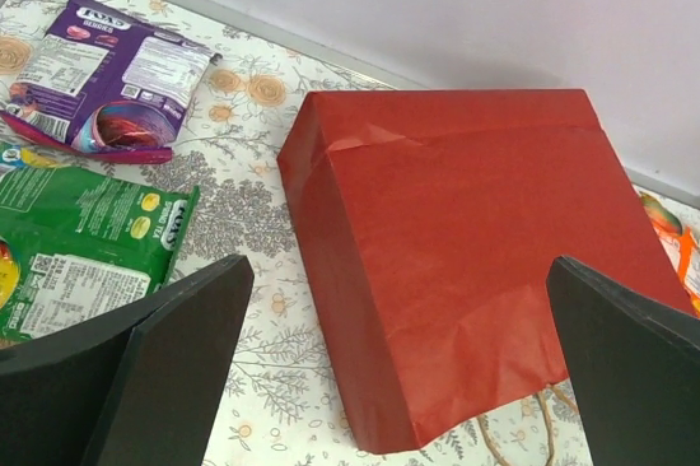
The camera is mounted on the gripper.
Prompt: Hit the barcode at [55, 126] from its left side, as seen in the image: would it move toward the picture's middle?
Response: yes

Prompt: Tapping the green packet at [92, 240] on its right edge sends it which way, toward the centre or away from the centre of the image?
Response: away from the centre

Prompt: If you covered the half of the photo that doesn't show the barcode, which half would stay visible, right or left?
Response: left

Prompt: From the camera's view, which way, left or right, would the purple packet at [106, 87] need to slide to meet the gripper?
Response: right

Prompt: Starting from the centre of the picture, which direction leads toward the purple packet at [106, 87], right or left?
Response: left

